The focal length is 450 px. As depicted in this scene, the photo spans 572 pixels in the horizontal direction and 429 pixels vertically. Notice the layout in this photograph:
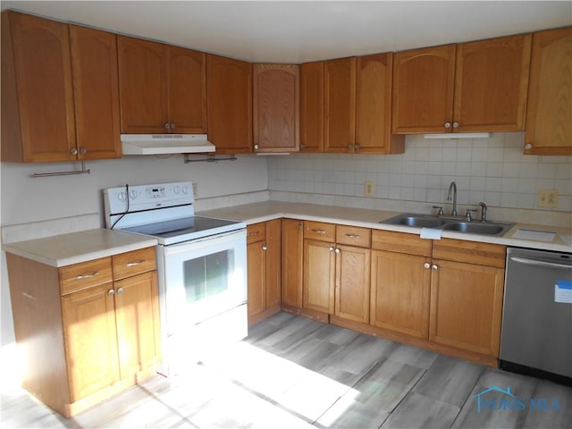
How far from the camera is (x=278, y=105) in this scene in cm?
379

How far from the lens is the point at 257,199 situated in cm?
433

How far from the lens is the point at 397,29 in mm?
2707

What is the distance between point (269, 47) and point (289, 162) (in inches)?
52.4

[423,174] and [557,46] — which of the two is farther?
[423,174]

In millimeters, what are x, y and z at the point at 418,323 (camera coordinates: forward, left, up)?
(3137, -929, -766)

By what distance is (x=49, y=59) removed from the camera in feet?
8.05

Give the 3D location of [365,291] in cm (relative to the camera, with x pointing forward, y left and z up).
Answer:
(335, -59, -58)

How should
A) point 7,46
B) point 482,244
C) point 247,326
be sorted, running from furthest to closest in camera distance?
point 247,326
point 482,244
point 7,46

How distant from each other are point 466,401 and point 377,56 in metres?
2.40

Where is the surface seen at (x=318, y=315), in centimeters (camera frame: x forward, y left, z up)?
(367, -27, -83)

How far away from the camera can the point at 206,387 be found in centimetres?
270

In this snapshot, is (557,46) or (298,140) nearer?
(557,46)

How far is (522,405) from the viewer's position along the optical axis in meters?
2.48

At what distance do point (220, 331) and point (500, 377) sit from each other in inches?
72.0

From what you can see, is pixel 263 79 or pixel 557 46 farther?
pixel 263 79

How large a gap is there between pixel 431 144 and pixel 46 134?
2653mm

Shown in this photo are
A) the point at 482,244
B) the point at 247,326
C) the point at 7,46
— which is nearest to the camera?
the point at 7,46

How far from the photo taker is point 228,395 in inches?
103

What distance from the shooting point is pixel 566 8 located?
2.30 m

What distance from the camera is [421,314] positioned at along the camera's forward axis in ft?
10.2

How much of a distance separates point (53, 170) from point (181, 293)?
1100 mm

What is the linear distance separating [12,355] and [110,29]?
6.70 ft
